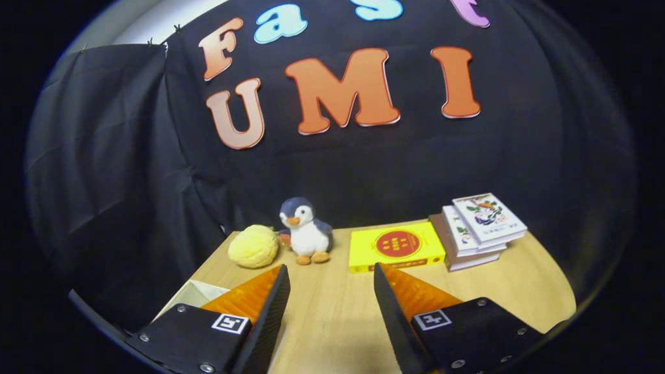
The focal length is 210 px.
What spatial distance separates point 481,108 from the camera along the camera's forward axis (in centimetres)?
55.3

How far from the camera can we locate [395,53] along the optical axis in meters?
0.55

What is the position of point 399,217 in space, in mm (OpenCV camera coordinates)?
(266, 141, 806)

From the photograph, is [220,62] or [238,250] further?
[220,62]

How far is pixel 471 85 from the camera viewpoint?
0.53 metres

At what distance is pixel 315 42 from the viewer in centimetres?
58.3

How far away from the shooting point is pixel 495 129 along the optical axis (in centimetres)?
56.8

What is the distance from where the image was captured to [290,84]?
2.227 feet

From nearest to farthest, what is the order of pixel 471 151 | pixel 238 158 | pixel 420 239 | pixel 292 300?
pixel 292 300
pixel 420 239
pixel 471 151
pixel 238 158

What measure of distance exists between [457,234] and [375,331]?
13.14 inches

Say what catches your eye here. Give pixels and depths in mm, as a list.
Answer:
- penguin toy (305, 231): 586 mm
- yellow round plush (255, 247): 570 mm
- flat yellow box (397, 246): 532 mm
- light wooden table (327, 328): 352 mm

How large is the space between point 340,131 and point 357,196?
0.963 feet

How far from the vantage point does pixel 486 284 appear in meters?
0.35

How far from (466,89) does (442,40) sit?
0.22 meters

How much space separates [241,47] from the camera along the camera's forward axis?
25.07 inches

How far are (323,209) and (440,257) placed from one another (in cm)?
52.7

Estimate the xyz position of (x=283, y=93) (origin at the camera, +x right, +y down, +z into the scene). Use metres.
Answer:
(-0.181, -0.395, 0.700)

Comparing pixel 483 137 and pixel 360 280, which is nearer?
pixel 360 280
